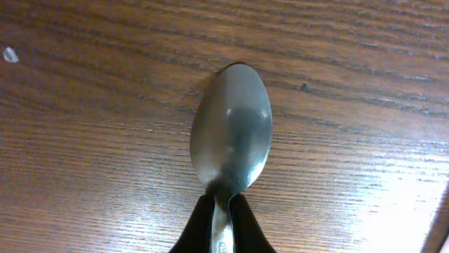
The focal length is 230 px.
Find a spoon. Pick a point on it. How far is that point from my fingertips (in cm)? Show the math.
Where the fingertips would meet: pixel (222, 208), depth ~ 9.5 cm
Spoon: pixel (233, 125), depth ~ 8.1 cm
Forward = object depth - fingertip depth = 8.1 - 9.5 = -1.4 cm
Right of the fingertips ~ 0.4 cm
Down from the fingertips ~ -3.4 cm
Straight-line distance = sqrt(forward**2 + right**2 + down**2) = sqrt((-1.4)**2 + 0.4**2 + (-3.4)**2) = 3.7 cm
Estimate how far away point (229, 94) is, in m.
0.08
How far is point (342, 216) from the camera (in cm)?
9.4
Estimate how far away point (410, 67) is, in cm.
7.6
